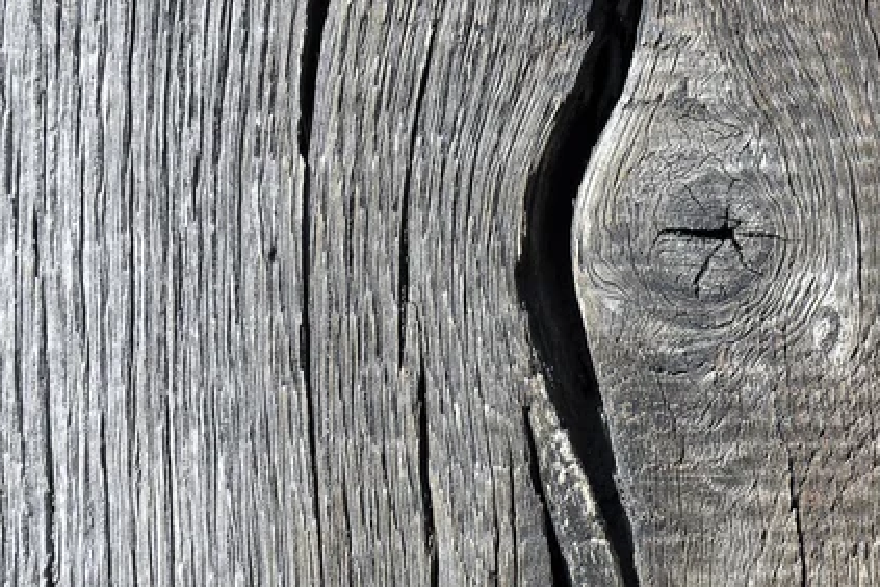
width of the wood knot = 25mm
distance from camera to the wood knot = 404mm
